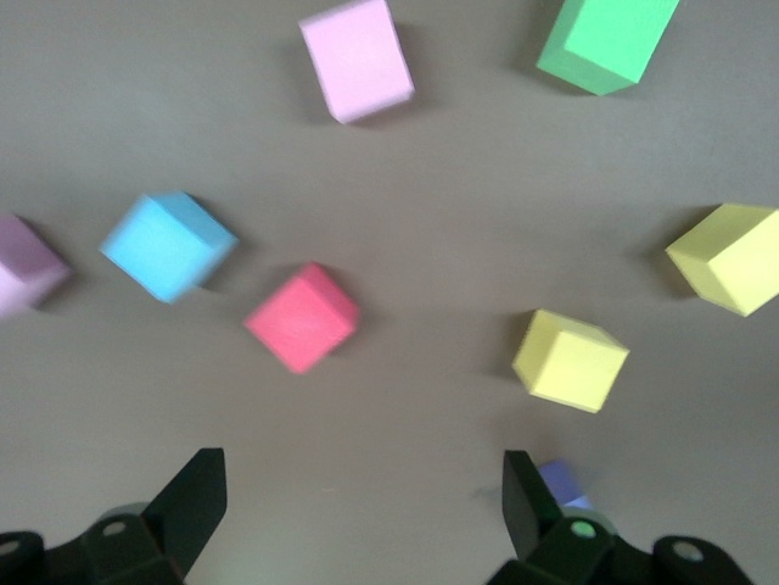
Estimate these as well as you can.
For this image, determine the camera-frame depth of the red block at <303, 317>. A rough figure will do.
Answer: The estimated depth of the red block at <303, 317> from the camera is 38 cm.
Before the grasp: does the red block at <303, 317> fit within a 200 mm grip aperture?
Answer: Yep.
